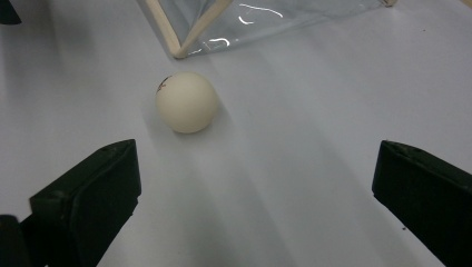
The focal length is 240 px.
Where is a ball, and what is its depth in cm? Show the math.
Position in the image: (185, 101)
Endpoints: (173, 75), (201, 130)
Apparent size = sqrt((201 - 173)^2 + (130 - 75)^2) = 62 px
True size ≈ 3.8 cm
Distance from the camera = focal length * true size / apparent size = 240 * 3.8 / 62 = 14.7 cm
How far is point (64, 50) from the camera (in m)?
0.20
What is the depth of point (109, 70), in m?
0.19
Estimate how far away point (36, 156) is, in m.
0.15
